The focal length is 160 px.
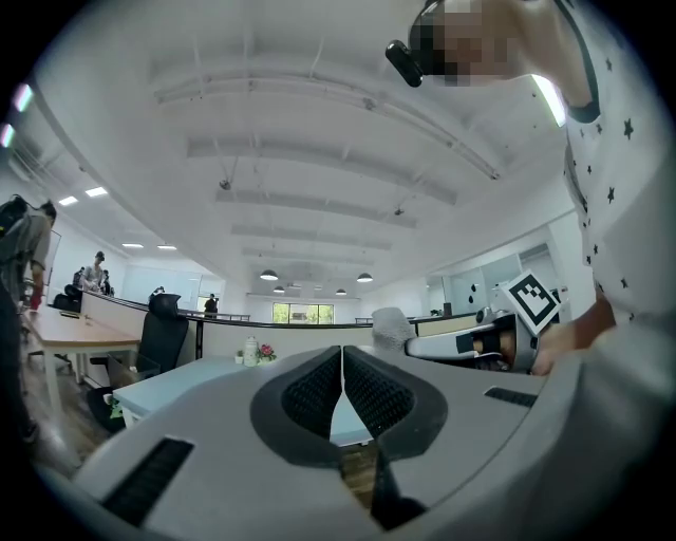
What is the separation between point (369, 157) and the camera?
2.38 m

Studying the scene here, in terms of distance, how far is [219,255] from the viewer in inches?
149.00

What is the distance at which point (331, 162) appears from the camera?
2365 millimetres

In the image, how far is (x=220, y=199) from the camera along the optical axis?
303.9cm

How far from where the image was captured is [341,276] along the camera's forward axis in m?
6.92

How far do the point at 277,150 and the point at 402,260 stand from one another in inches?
183.92

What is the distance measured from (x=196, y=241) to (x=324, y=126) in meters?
3.32

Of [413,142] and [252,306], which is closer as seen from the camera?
[413,142]

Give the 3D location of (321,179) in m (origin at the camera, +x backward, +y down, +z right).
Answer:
(-2.946, -1.817, -0.332)

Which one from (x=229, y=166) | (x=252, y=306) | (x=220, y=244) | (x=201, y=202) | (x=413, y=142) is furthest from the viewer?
(x=252, y=306)

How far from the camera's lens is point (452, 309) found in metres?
4.66

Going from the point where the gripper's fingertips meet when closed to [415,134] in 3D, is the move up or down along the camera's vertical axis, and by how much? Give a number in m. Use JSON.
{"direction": "up", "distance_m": 2.092}

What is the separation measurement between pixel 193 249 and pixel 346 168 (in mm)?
3476

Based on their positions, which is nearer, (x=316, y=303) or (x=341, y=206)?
(x=341, y=206)

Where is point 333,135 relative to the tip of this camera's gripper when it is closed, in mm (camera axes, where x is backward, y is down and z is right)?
(-1888, -2080, -82)

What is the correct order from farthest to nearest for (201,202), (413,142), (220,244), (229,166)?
(220,244) → (201,202) → (229,166) → (413,142)

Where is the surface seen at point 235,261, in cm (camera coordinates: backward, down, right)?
(-486.4, -26.0, -350.5)

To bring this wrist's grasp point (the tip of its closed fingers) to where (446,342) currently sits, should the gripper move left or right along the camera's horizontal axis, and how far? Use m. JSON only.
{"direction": "right", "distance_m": 0.112}

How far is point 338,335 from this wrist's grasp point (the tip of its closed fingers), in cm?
113.2

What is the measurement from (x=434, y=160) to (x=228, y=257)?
5746mm

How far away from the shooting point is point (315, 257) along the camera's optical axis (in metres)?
5.96

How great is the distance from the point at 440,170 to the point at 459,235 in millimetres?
1590

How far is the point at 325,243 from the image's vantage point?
5.21 metres

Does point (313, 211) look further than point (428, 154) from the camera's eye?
Yes

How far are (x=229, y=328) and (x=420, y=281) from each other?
481.8 cm

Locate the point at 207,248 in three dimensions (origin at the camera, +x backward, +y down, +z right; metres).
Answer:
(-3.187, -0.490, -3.139)

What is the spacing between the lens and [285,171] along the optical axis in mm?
2704
